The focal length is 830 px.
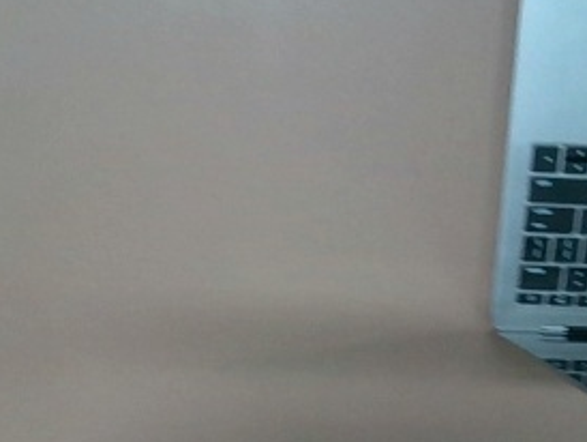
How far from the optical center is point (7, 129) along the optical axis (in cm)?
51.6

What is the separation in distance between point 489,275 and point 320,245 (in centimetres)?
10.9

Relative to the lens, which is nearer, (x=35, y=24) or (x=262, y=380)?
(x=35, y=24)

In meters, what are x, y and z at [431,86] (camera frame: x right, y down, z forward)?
(0.083, -0.080, 0.510)

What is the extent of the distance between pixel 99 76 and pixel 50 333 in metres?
0.17

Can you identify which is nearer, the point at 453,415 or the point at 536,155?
the point at 536,155

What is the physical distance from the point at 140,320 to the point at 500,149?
25.1cm

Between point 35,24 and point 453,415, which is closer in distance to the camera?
point 35,24

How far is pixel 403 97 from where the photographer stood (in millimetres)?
511

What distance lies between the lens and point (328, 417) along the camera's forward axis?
21.48 inches

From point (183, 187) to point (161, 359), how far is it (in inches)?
4.50

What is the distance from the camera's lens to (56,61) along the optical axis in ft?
1.67

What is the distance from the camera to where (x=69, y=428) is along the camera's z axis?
0.55 m

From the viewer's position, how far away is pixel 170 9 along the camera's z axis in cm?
50.4

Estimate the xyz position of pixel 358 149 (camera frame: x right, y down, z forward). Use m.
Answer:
(0.040, -0.043, 0.516)

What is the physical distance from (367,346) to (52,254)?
8.32 inches

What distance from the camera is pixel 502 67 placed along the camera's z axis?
19.99 inches

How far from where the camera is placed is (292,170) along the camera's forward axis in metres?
0.52

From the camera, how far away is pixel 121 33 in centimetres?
50.6

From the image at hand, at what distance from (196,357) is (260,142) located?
5.73 inches

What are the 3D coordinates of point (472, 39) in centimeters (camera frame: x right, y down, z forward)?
(10.6, -10.6, 50.5)
